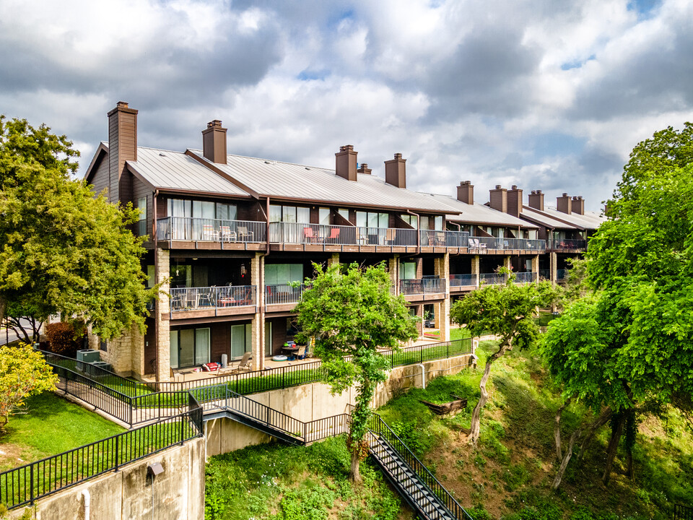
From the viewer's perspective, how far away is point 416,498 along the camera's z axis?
19266 mm

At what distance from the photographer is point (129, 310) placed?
17.9 meters

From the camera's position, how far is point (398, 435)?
22156 mm

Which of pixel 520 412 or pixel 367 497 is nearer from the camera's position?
pixel 367 497

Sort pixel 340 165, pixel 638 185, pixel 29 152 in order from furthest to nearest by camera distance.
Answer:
pixel 340 165 → pixel 638 185 → pixel 29 152

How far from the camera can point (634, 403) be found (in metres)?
21.5

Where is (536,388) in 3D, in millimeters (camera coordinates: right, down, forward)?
(10847, 7348, 28547)

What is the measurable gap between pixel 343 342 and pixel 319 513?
5.85 m

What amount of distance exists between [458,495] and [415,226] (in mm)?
16876

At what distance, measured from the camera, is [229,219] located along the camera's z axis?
23938 millimetres

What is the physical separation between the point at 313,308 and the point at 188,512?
298 inches

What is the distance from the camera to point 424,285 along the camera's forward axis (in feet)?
102

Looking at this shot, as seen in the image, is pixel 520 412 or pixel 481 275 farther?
pixel 481 275

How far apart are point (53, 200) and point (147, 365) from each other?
10.0 meters

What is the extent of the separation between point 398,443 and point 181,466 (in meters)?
10.2

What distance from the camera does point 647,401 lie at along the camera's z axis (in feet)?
74.0

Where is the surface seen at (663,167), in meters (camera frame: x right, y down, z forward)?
(17.30, -5.02, 27.30)

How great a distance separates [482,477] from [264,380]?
34.1 ft

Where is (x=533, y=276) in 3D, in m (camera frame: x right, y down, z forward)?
(15.96, 1.39, 42.81)

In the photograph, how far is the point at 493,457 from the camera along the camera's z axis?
75.4ft

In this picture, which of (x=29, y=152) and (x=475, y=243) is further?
(x=475, y=243)

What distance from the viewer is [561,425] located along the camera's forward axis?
25984 mm

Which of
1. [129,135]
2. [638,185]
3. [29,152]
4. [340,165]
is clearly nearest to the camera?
[29,152]
